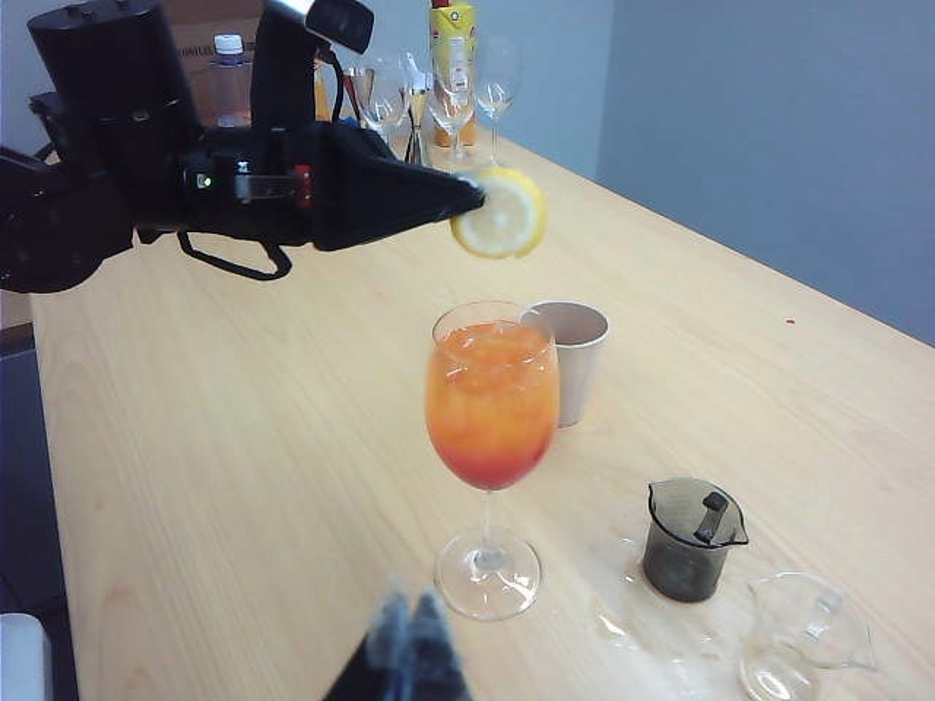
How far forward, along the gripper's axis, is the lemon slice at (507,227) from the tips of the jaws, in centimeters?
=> 25.3
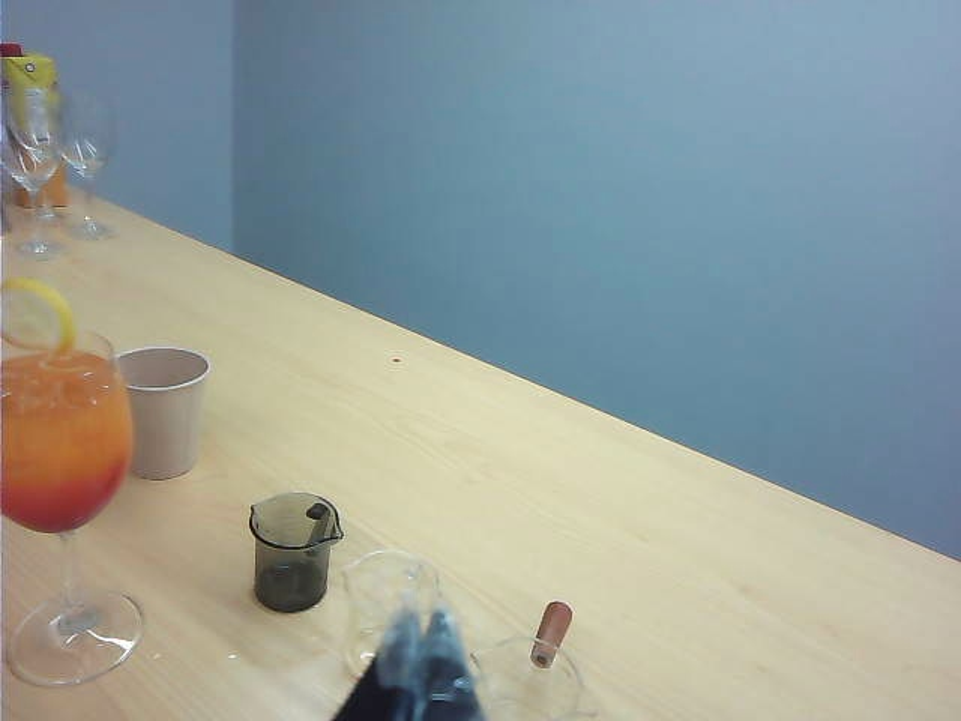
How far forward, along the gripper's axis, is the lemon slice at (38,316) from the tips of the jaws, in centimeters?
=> 25.0
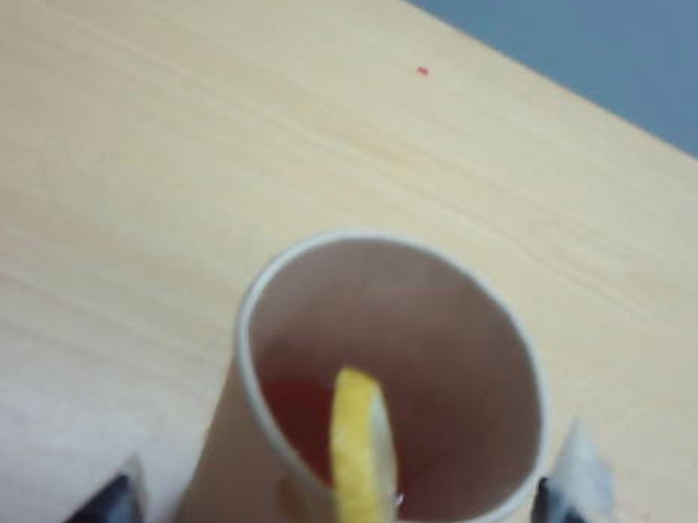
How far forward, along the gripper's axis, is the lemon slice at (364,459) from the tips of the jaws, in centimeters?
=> 1.0
